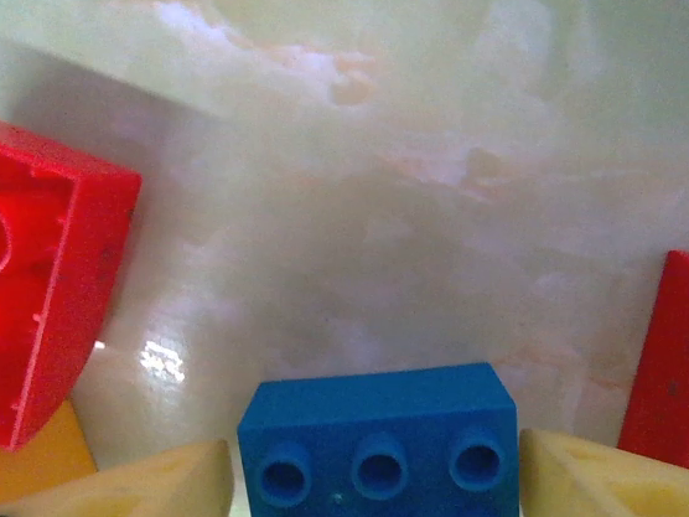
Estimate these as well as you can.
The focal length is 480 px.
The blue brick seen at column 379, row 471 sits 0.081m from the camera.
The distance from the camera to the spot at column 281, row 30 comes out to 0.089m.
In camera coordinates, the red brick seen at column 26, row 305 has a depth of 0.083m.
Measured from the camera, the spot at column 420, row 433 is 0.080m away.
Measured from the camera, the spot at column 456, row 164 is 0.091m away.
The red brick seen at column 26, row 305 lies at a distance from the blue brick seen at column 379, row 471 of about 0.066m.
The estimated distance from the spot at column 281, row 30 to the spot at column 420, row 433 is 0.076m.
